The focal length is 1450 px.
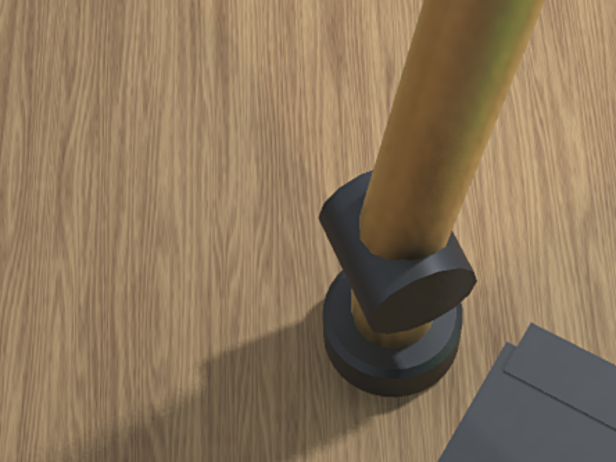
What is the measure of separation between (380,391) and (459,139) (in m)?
0.233

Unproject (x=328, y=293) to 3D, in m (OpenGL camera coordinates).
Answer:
(0.011, -0.035, -0.816)

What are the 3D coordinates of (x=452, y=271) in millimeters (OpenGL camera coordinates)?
(70, -20, -708)

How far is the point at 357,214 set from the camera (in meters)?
0.722

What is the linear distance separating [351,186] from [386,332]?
7.7 centimetres

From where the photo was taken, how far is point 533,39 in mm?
931

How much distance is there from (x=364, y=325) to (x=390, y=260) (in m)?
0.087

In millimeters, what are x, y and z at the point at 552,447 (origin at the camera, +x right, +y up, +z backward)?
(70, -62, -420)

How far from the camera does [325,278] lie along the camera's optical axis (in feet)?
2.808

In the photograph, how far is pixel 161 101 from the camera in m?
0.916

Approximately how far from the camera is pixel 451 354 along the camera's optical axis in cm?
80.5

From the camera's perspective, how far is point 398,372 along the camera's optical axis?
2.595ft

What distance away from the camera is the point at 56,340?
0.842m

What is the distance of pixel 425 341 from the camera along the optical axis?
31.39 inches

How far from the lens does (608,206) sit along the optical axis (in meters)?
0.873

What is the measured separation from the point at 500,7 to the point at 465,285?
8.48 inches
